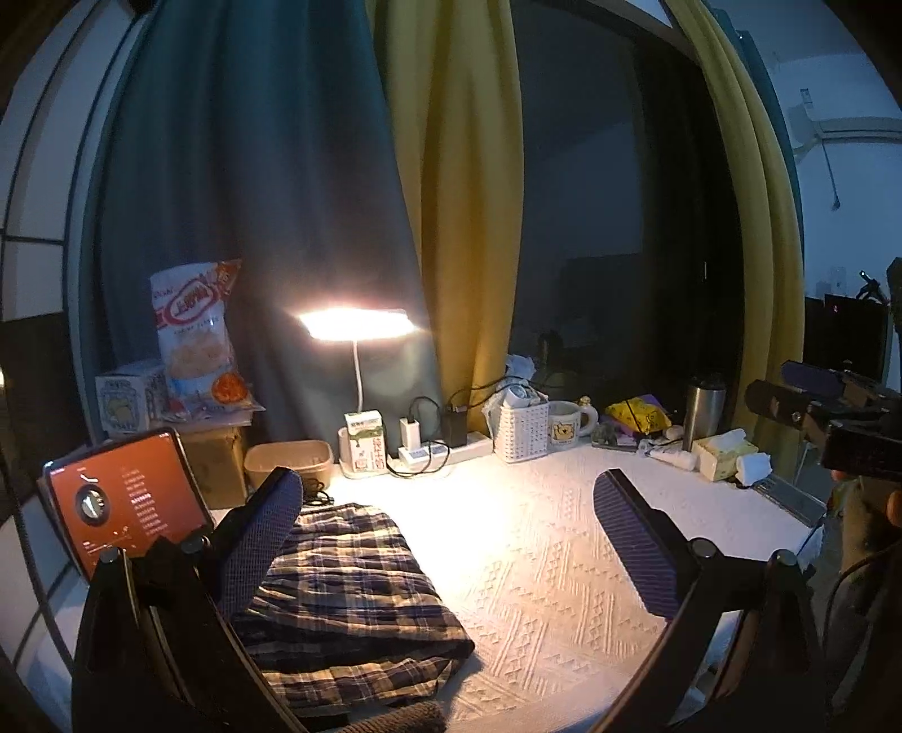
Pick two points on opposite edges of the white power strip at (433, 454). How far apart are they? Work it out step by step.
Actual span ≈ 19.3 cm
Edges: (401, 461), (492, 443)
Apparent span = √((492 - 401)² + (461 - 443)²) = 93 px
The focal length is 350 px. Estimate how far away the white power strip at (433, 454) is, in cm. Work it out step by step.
Distance from the camera = focal length · actual span / apparent span = 350 · 19.3 / 93 = 72.6 cm
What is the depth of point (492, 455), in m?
0.705
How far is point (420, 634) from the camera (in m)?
0.260
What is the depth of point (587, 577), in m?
0.353
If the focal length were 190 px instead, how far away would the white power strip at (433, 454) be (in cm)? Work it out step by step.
Distance from the camera = focal length · actual span / apparent span = 190 · 19.3 / 93 = 39.4 cm
